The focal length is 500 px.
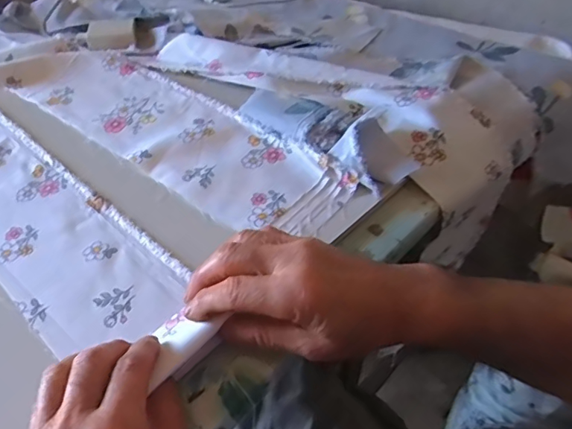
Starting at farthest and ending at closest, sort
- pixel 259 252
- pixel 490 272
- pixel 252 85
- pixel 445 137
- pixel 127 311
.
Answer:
pixel 490 272 → pixel 252 85 → pixel 445 137 → pixel 127 311 → pixel 259 252

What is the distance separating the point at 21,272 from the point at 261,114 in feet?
0.871

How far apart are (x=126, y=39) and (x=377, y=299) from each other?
1.548ft

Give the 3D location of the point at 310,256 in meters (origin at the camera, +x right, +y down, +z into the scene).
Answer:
(0.014, 0.026, 0.315)

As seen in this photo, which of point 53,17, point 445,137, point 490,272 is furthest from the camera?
point 490,272

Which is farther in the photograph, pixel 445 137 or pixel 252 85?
pixel 252 85

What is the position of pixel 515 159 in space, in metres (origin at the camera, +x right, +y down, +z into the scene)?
(0.220, -0.055, 0.516)

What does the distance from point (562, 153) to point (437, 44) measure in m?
0.180

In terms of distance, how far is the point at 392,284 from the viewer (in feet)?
1.049

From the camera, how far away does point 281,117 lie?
483 millimetres

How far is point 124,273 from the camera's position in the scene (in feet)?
1.259

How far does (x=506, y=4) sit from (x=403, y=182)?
1.442 feet

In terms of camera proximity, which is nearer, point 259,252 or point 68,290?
point 259,252

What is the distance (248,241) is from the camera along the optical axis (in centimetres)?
33.9

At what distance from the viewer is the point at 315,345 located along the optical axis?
1.057ft

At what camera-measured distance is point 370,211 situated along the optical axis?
1.426ft

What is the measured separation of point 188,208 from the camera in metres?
0.430

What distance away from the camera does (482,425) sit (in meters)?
0.886

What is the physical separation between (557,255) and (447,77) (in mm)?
351

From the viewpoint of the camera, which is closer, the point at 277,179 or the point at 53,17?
the point at 277,179

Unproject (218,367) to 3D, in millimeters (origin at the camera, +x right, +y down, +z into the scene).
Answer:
(-48, 106, 343)

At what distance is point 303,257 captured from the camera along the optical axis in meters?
0.314

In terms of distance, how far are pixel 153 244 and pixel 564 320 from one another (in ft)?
0.973
